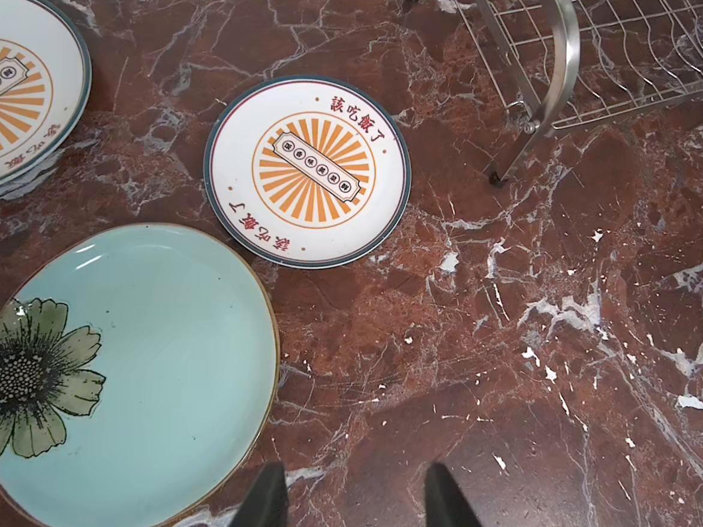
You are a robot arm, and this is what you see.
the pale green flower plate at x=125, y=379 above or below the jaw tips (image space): Above
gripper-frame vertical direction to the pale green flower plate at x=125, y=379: Down
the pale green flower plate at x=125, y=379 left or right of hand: Left
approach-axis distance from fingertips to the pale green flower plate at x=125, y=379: 16.2 cm
